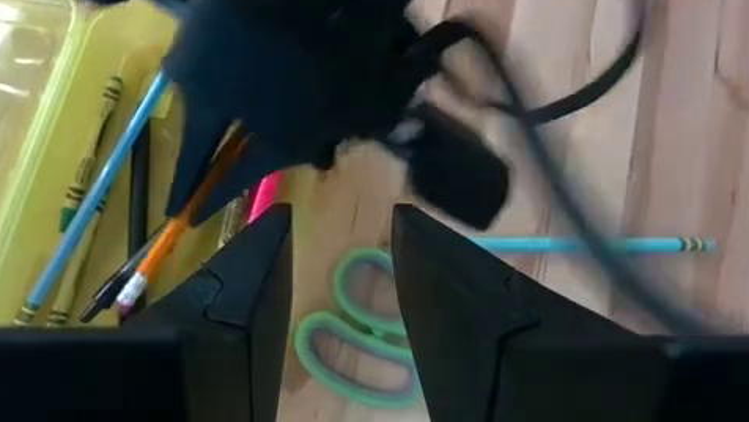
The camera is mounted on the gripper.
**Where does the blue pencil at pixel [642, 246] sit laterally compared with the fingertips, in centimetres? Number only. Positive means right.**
+18.5

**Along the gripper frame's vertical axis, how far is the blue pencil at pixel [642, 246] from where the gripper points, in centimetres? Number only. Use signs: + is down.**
+9.9

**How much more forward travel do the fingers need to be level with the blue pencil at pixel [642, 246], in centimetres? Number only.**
15.7

